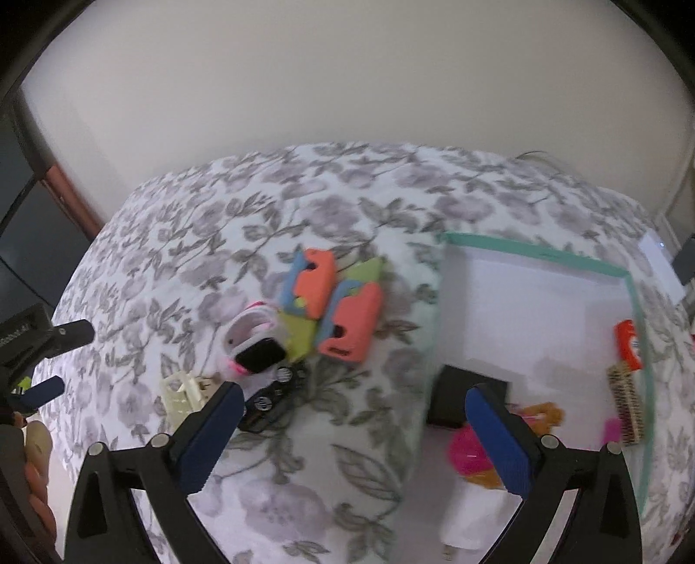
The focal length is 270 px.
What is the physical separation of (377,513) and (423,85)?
0.515 m

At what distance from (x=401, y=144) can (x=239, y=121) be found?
1.080 ft

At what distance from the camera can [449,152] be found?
337mm

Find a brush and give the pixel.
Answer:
(626, 408)

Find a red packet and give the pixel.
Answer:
(629, 345)

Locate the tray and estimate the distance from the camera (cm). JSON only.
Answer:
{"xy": [539, 254], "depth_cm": 20.4}

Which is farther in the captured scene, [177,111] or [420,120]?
[177,111]

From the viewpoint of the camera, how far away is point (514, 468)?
6.0 cm

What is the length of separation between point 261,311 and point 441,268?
0.161 m

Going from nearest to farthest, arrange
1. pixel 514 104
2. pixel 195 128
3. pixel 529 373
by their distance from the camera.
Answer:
pixel 529 373
pixel 514 104
pixel 195 128

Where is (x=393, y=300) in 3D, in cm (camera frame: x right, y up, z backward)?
(3.6, 0.4, -23.0)

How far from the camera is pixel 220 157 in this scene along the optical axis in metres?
0.492

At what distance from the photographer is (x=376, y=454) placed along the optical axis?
17.0 cm

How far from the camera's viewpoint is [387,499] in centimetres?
15.1

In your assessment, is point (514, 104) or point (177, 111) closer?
point (514, 104)

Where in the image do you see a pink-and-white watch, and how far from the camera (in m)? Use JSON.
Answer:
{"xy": [256, 347], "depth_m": 0.181}

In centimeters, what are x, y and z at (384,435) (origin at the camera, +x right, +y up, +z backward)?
(2.3, -9.5, -17.6)

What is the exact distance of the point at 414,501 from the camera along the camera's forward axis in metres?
0.145

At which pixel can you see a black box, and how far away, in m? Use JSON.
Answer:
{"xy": [452, 399], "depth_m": 0.151}

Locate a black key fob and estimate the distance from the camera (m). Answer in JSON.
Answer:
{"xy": [267, 406], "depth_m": 0.172}

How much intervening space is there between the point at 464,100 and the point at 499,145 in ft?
0.318

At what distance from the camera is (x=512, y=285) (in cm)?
21.4

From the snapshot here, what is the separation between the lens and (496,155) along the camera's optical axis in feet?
1.068
